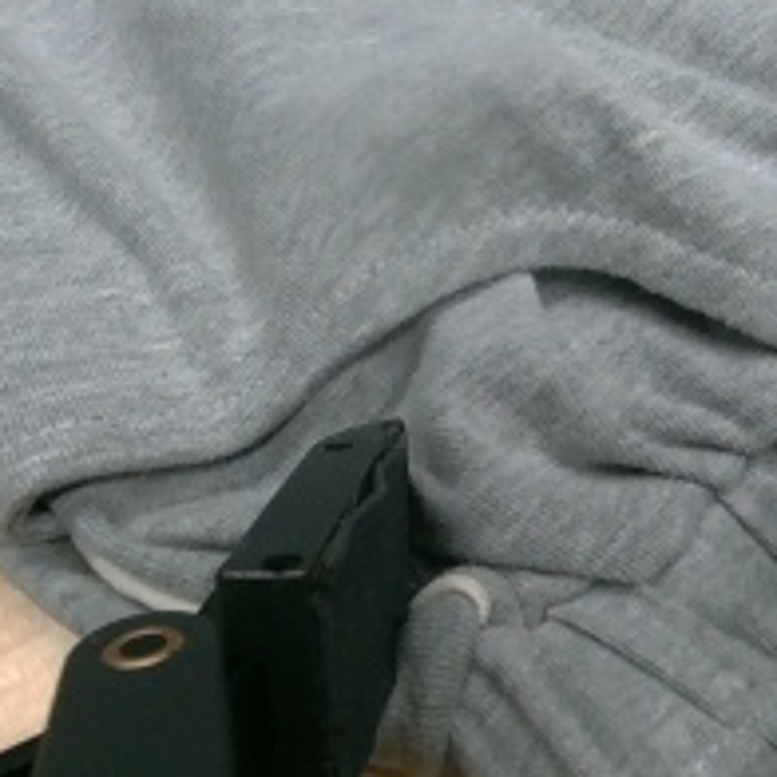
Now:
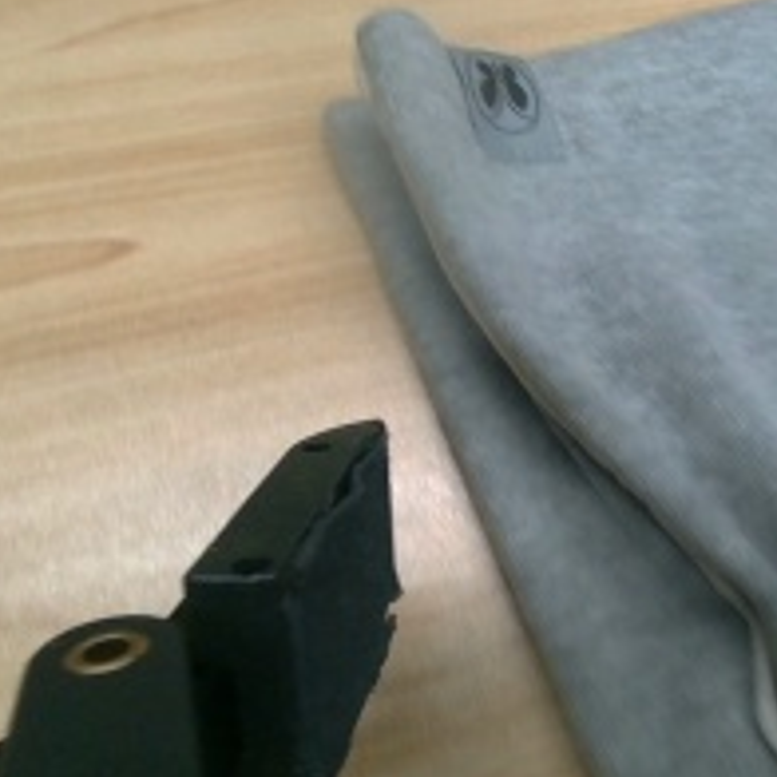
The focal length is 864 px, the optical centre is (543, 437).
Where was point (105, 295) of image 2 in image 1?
out of view
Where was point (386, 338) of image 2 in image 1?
out of view
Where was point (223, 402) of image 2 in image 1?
out of view
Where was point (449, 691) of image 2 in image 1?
out of view
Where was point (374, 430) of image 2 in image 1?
on the gripper
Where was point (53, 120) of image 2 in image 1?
out of view
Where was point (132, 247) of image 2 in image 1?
out of view
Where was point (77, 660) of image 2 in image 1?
on the gripper
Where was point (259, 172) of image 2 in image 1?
out of view
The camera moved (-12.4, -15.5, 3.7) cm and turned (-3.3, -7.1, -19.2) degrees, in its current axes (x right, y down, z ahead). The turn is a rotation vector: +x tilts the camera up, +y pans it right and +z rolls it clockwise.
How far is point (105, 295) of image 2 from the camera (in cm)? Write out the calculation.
In image 1: out of view, so can't triangulate
Estimated depth ≈ 13.7 cm
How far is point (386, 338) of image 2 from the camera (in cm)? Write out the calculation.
In image 1: out of view, so can't triangulate
Estimated depth ≈ 13.8 cm
